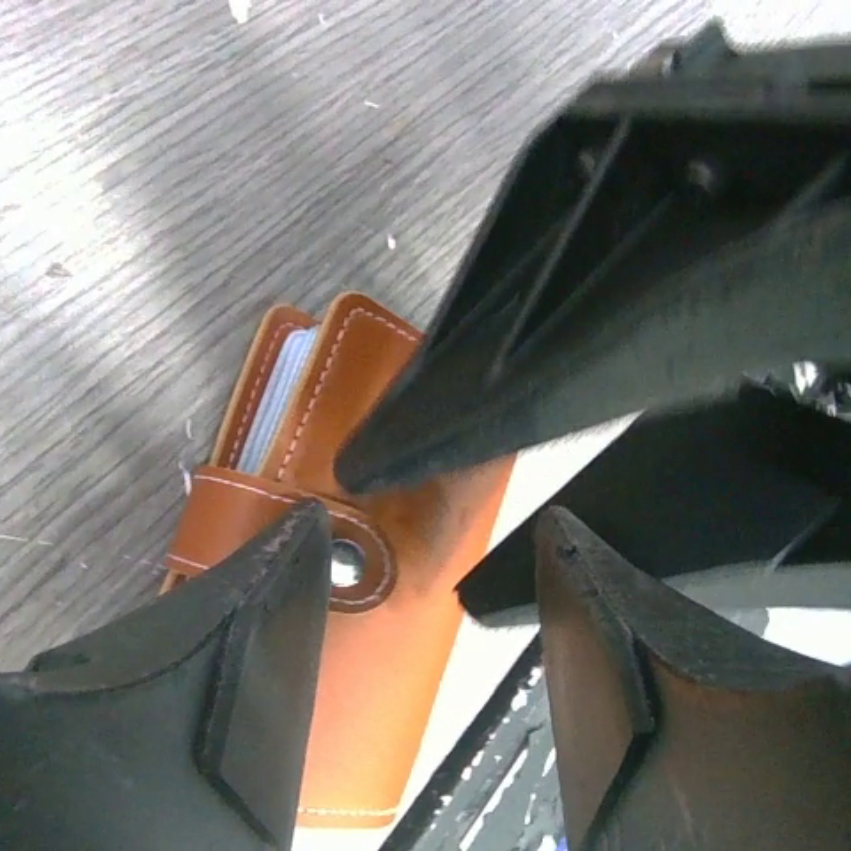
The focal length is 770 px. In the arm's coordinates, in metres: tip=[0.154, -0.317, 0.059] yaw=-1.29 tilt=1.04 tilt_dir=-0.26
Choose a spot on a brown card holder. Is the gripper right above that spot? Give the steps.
Brown card holder: at (413, 530)
Spot straight below the gripper: (306, 499)
Offset right in the picture ~ 0.008 m
Offset up in the picture ~ -0.004 m
Picture right, in the arm's axes = (cos(yaw), sin(yaw)) = (cos(-1.29), sin(-1.29)) = (0.277, -0.961)
Picture up, in the arm's axes = (-sin(yaw), cos(yaw)) = (0.961, 0.277)
Move = offset right * picture right + offset up * picture up = 0.008 * (0.277, -0.961) + (-0.004) * (0.961, 0.277) = (-0.002, -0.009) m
Goal = tip + move = (0.154, -0.317) + (-0.002, -0.009) = (0.152, -0.326) m
Length of the move = sqrt((-0.002)**2 + (-0.009)**2) = 0.009 m
Lined up (within 0.02 m)? 0.009 < 0.02, so yes
